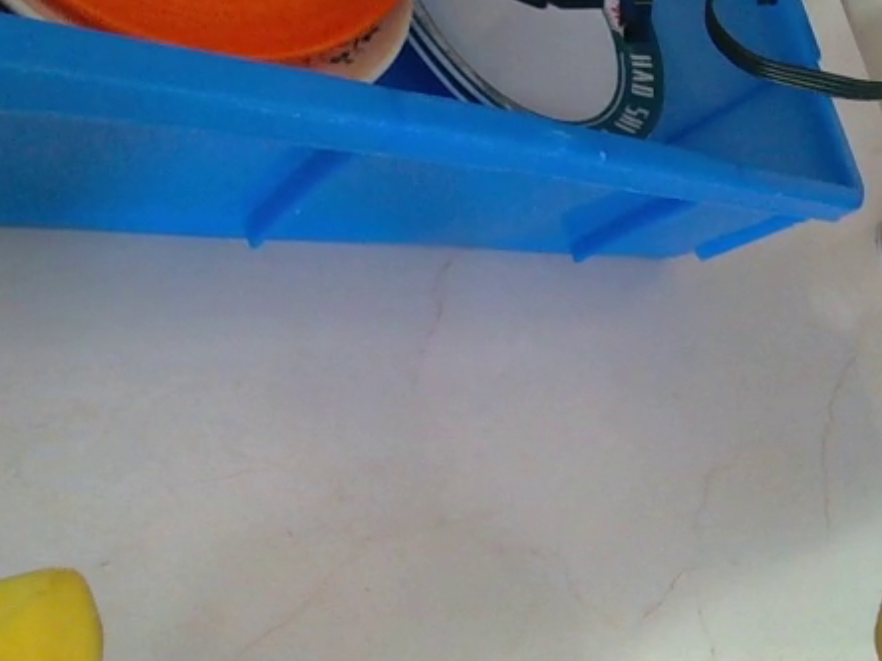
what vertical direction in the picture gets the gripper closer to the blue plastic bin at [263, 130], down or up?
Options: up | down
up
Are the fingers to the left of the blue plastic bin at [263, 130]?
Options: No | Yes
No
